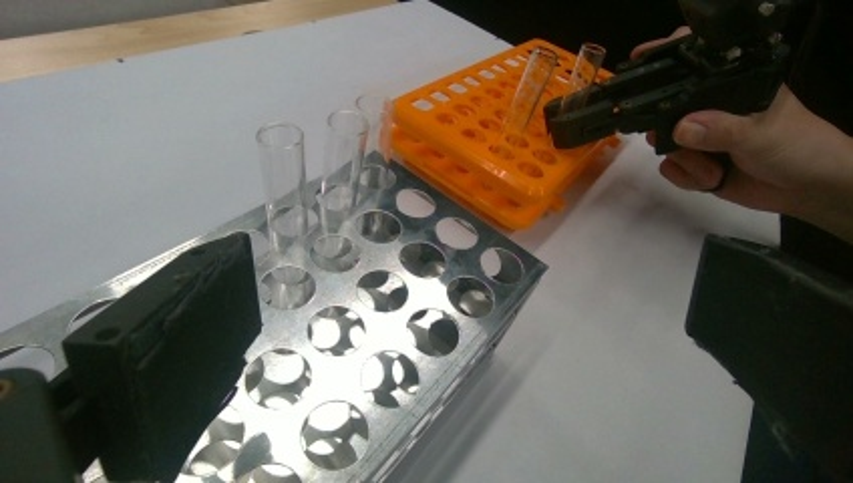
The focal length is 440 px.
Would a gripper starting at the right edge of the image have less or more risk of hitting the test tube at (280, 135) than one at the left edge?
less

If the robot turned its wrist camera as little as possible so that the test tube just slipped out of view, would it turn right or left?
right

